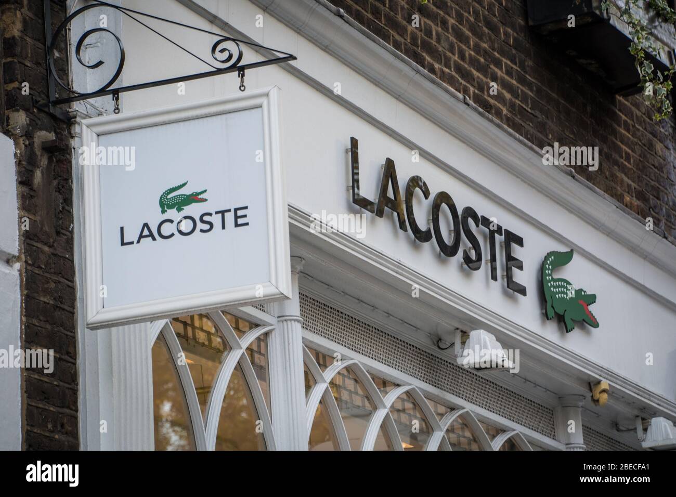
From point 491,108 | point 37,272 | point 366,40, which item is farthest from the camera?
point 491,108

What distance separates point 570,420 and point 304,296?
360 centimetres

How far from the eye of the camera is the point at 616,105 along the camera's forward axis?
1188cm

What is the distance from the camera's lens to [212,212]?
17.9 feet

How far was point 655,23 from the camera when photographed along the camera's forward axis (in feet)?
37.8

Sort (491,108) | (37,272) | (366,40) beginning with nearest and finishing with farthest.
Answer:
1. (37,272)
2. (366,40)
3. (491,108)

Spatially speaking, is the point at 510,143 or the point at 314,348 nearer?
the point at 314,348

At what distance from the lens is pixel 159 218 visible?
550 centimetres

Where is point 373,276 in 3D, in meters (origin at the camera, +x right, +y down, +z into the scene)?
(0.24, 0.19, 8.23)

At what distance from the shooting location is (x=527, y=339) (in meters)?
9.59

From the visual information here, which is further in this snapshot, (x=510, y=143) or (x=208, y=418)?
(x=510, y=143)

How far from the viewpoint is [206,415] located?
6.90 metres

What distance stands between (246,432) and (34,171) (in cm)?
219

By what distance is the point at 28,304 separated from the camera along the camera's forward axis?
5.65 m

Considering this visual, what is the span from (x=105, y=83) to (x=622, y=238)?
20.2 ft

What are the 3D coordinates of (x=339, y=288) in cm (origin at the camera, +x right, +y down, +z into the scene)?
(1, 27, 830)

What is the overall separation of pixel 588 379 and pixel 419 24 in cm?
339

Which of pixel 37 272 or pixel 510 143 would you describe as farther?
pixel 510 143

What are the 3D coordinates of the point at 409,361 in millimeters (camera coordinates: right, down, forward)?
(526, 832, 9000)

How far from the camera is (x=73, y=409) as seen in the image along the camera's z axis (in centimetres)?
570

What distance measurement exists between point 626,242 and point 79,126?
6.43m

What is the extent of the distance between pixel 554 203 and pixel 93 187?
550cm

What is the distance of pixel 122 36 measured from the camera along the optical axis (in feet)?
21.6
